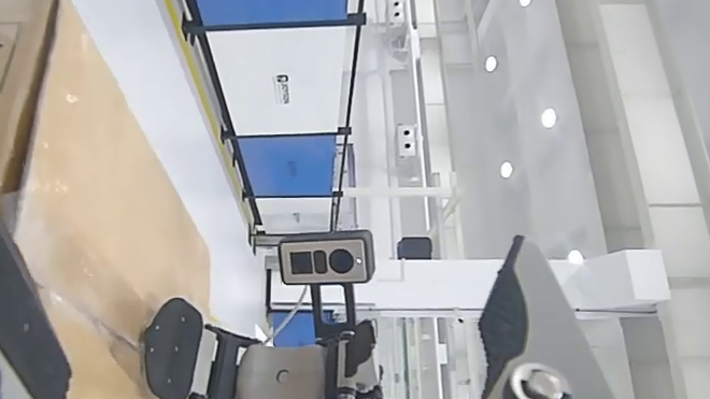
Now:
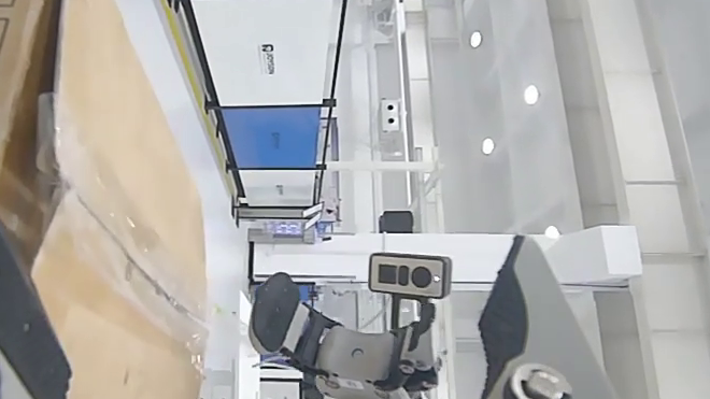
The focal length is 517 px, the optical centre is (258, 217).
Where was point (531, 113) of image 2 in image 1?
[550, 136]
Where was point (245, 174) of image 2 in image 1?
[262, 202]
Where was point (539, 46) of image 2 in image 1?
[555, 70]
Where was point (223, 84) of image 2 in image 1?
[238, 114]
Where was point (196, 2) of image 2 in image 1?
[212, 36]
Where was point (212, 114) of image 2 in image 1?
[228, 144]
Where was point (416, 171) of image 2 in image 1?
[434, 196]
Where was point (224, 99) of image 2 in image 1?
[240, 128]
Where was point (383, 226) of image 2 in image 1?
[401, 252]
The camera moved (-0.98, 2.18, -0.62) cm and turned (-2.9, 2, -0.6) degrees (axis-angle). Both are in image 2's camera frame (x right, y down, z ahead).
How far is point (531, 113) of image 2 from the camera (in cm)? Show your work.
Match in image 1: (550, 136)
Lens distortion: small
Without the rotation = (550, 136) rotated by (2.9, -2, 0.6) degrees = (530, 114)
Parallax in x = 530 - 531 = -1 px, too small to triangulate
Estimated depth ≈ 579.8 cm
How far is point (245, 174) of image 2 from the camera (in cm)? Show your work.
Match in image 1: (262, 202)
Lens distortion: small
Without the rotation = (262, 202) rotated by (2.9, -2, 0.6) degrees = (244, 176)
Parallax in y = 176 - 174 = 2 px, too small to triangulate
Estimated depth ≈ 548.9 cm
